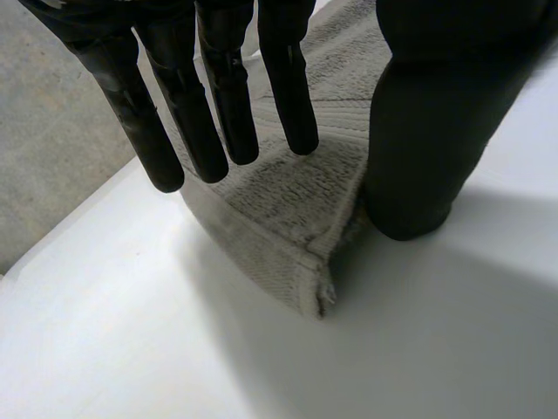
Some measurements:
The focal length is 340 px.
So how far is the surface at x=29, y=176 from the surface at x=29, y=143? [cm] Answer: 5.3
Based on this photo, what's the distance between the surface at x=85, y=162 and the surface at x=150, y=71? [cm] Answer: 19.5
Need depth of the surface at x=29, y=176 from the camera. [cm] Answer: 55.1
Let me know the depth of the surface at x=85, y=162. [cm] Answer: 58.6
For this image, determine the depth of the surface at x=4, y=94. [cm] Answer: 51.6
